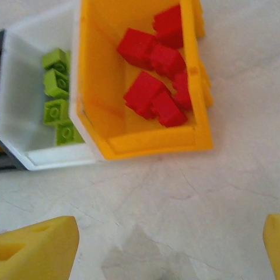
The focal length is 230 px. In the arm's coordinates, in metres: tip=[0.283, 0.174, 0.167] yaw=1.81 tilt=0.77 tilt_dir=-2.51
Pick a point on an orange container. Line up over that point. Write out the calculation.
Orange container: at (152, 146)
Spot straight below the gripper: (222, 209)
Offset right in the image ~ -0.058 m
Offset up in the image ~ 0.062 m
Image right, in the arm's axes = (cos(yaw), sin(yaw)) = (cos(1.81), sin(1.81)) = (-0.237, 0.972)
Image up, in the arm's axes = (-sin(yaw), cos(yaw)) = (-0.972, -0.237)
Move = offset right * image right + offset up * image up = -0.058 * (-0.237, 0.972) + 0.062 * (-0.972, -0.237) = (-0.047, -0.071) m
New position = tip + move = (0.283, 0.174) + (-0.047, -0.071) = (0.236, 0.103) m
Distance to move = sqrt((-0.047)**2 + (-0.071)**2) = 0.085 m
Lined up before moving (within 0.02 m)? 0.085 >= 0.02, so no
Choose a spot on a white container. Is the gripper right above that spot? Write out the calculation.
White container: at (12, 106)
Spot straight below the gripper: (222, 209)
Offset right in the image ~ -0.234 m
Offset up in the image ~ 0.121 m
Image right, in the arm's axes = (cos(yaw), sin(yaw)) = (cos(1.81), sin(1.81)) = (-0.237, 0.972)
Image up, in the arm's axes = (-sin(yaw), cos(yaw)) = (-0.972, -0.237)
Move = offset right * image right + offset up * image up = -0.234 * (-0.237, 0.972) + 0.121 * (-0.972, -0.237) = (-0.062, -0.256) m
New position = tip + move = (0.283, 0.174) + (-0.062, -0.256) = (0.221, -0.082) m
Distance to move = sqrt((-0.062)**2 + (-0.256)**2) = 0.263 m
Lined up (within 0.02 m)? 0.263 >= 0.02, so no
